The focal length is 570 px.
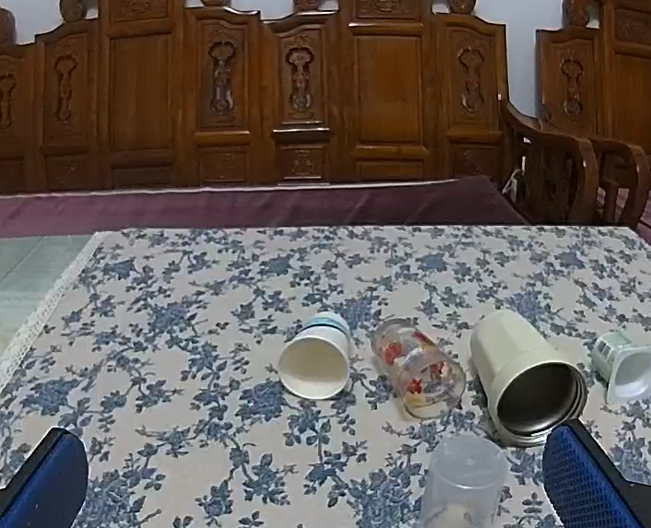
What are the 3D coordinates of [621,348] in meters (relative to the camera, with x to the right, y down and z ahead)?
(0.311, 0.088, 0.532)

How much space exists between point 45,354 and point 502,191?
129.5cm

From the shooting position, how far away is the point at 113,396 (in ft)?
1.80

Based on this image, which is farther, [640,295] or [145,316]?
[640,295]

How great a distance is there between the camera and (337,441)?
50.2 centimetres

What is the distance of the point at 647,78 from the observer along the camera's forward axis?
152.2 centimetres

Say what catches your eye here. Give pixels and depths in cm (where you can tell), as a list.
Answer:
- clear plastic cup (462, 497)
- cream steel-lined tumbler (526, 379)
- white paper cup (316, 356): 55.0 cm
- carved wooden bench (227, 105): 155.6 cm
- small white-green cup (628, 365): 52.5 cm

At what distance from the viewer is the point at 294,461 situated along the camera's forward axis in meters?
0.48

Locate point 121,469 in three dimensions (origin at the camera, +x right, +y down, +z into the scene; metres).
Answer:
(-0.182, 0.184, 0.460)

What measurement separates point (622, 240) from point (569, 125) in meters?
0.77

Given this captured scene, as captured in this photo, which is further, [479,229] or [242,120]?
[242,120]

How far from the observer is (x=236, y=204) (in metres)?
1.42

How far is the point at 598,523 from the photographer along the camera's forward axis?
3.44 inches

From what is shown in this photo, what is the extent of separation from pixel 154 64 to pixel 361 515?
4.762 feet

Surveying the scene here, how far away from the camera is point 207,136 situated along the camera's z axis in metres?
1.56

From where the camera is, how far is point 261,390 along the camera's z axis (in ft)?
1.88

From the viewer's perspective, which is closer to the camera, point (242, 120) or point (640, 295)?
point (640, 295)

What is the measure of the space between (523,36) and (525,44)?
0.086 ft
